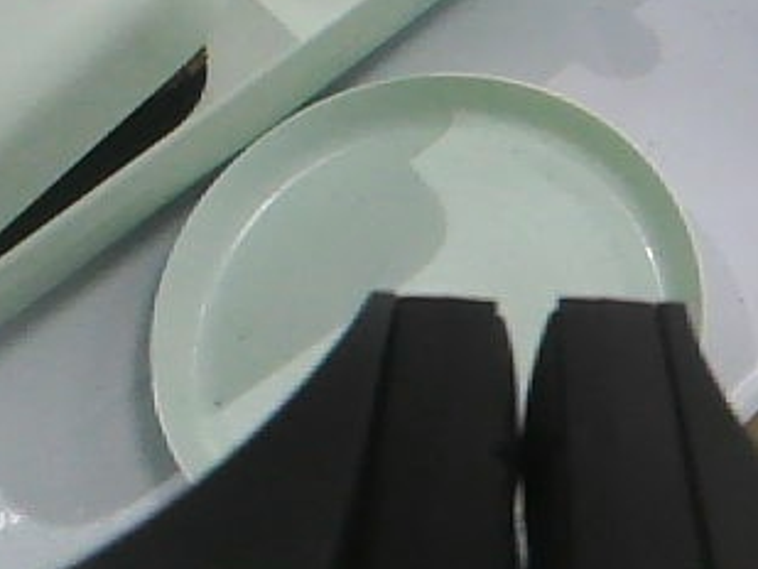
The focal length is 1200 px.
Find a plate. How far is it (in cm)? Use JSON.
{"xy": [415, 185], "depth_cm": 44.0}
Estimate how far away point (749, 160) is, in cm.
44.8
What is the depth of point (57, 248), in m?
0.386
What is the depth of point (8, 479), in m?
0.396
